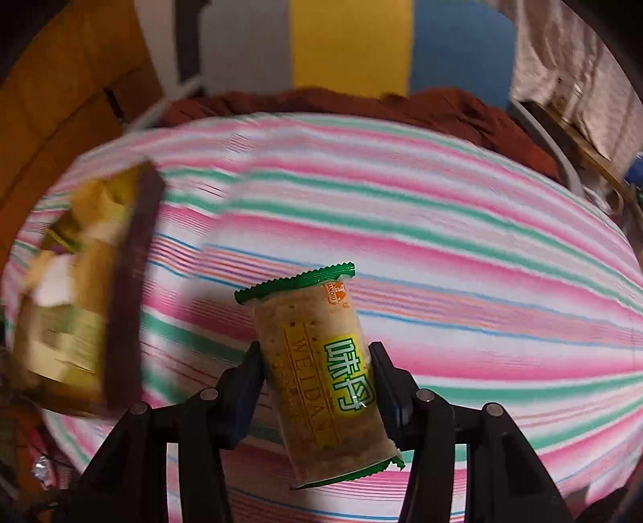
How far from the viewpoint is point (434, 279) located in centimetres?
19.1

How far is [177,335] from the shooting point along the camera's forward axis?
0.602 feet

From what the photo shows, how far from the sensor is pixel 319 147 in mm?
278

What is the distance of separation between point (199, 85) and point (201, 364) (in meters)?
0.936

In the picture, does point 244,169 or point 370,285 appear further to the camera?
point 244,169

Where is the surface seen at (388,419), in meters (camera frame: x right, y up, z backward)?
(0.026, -0.049, -0.076)

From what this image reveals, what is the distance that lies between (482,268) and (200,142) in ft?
1.393

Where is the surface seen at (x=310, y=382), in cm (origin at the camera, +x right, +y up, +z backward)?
(-0.2, -4.0, -9.5)

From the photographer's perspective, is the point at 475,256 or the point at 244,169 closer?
the point at 475,256

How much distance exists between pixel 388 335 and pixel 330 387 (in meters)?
0.094

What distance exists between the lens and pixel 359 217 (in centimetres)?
22.3

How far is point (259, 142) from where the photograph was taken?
0.298 meters

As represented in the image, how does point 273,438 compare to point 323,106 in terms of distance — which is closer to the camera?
point 273,438

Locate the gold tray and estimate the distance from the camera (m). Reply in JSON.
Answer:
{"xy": [133, 282], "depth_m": 0.180}

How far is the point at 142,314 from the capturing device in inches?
7.43

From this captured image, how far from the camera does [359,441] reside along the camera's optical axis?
8.5 centimetres

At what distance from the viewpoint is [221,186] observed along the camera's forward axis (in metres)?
0.261

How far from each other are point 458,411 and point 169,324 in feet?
0.709
